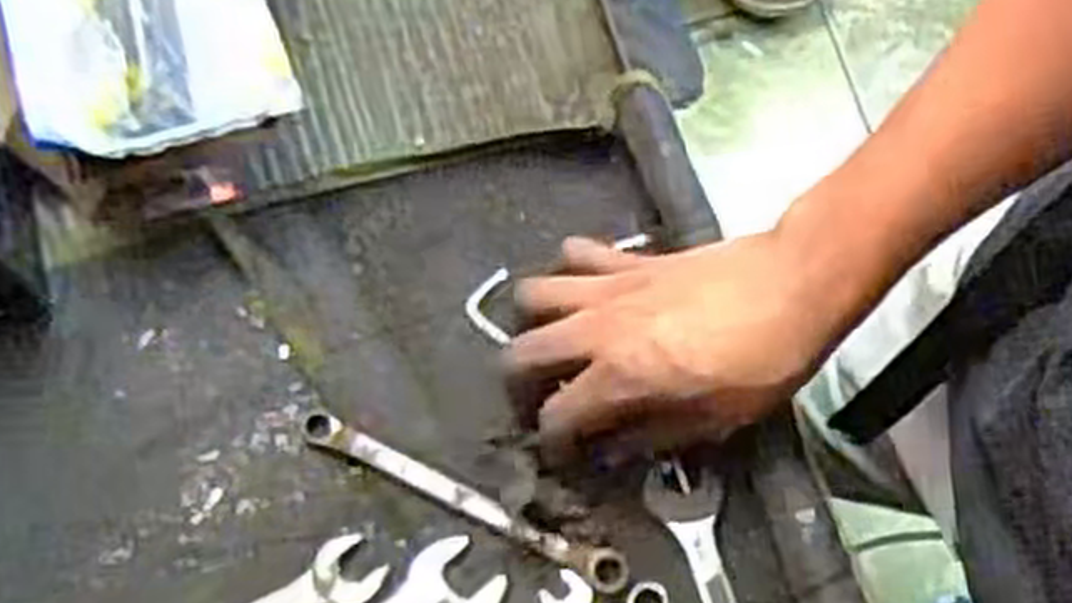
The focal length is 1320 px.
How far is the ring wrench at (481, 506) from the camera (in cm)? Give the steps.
Edges: (305, 418), (629, 584)
Real size across the line of sight: about 16.2 cm
Size in pixels = sqrt((629 - 305)^2 + (584 - 418)^2) = 364 px
Depth = focal length * real size / size in pixels = 1320 * 16.2 / 364 = 58.7 cm
